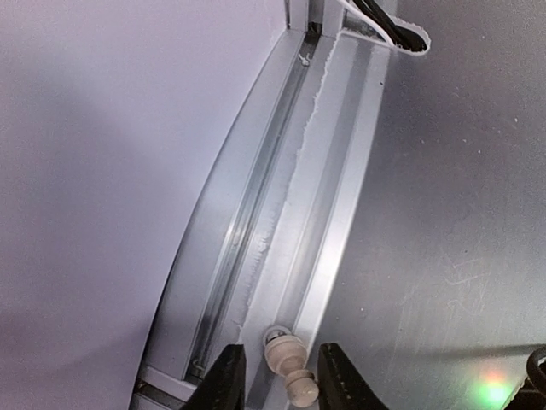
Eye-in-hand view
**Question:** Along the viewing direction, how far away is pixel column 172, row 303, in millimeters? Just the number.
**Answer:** 118

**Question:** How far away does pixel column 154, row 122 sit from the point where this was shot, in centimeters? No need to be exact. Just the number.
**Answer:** 7

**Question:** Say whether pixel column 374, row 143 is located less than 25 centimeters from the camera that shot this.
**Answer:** Yes.

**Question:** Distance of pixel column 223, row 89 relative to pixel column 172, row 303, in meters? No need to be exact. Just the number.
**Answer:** 0.09

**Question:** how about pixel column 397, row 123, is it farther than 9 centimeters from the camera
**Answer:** Yes.

